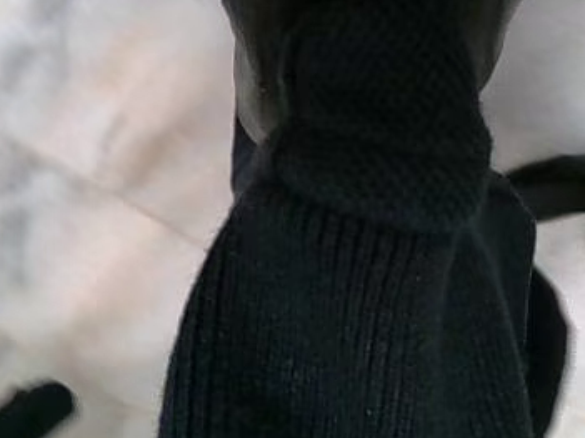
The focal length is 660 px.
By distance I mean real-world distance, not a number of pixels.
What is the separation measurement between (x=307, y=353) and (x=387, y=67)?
0.029 meters

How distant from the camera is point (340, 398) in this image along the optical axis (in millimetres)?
66

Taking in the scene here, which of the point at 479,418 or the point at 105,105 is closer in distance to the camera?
the point at 479,418

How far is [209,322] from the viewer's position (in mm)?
67

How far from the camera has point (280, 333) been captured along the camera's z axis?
67mm

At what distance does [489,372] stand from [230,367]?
2.9 cm

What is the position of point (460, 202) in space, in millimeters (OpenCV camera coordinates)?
(16, -2, 64)

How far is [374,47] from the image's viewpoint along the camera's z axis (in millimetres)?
60

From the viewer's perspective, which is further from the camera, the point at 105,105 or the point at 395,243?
the point at 105,105

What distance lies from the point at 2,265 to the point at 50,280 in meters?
0.068

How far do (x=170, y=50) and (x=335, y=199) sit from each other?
72.5cm

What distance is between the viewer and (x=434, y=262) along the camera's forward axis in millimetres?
66

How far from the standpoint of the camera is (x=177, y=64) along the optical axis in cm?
75.1

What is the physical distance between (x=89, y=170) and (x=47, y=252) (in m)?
0.131

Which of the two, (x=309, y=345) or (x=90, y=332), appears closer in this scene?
(x=309, y=345)

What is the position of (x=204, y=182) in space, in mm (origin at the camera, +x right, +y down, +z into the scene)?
(-105, -45, 795)

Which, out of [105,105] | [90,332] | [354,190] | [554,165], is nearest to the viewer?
[354,190]

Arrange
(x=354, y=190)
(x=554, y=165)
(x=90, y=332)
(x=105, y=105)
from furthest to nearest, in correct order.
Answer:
(x=90, y=332) → (x=105, y=105) → (x=554, y=165) → (x=354, y=190)

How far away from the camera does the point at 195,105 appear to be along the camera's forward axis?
0.765 meters

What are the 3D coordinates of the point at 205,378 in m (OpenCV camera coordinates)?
(-0.008, 0.015, 0.066)

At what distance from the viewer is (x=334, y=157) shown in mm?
63

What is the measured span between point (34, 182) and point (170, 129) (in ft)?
0.641

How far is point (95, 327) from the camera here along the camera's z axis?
891 mm
